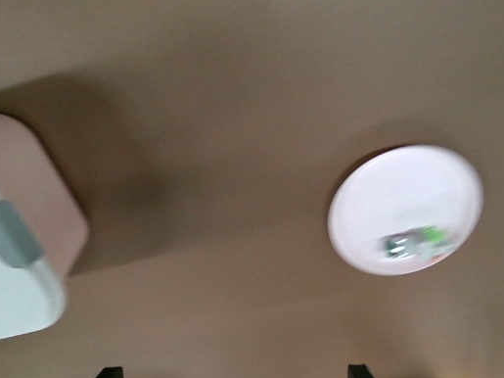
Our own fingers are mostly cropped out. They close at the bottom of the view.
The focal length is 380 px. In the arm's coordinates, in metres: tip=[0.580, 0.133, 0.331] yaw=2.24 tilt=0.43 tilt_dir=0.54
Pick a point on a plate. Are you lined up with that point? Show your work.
Plate: at (406, 189)
Spot straight below the gripper: (264, 138)
Gap right in the picture ≈ 0.177 m
Gap up in the picture ≈ -0.063 m
Picture right, in the arm's axes = (cos(yaw), sin(yaw)) = (cos(2.24), sin(2.24)) = (-0.620, 0.784)
Picture up, in the arm's axes = (-sin(yaw), cos(yaw)) = (-0.784, -0.620)
Move = gap right × picture right + gap up × picture up = 0.177 × (-0.620, 0.784) + (-0.063) × (-0.784, -0.620) = (-0.060, 0.178) m
Target = tip + move = (0.580, 0.133) + (-0.060, 0.178) = (0.520, 0.311) m
Length of the move = √((-0.060)² + 0.178²) = 0.188 m
Lined up (within 0.02 m)? 0.188 ≥ 0.02, so no
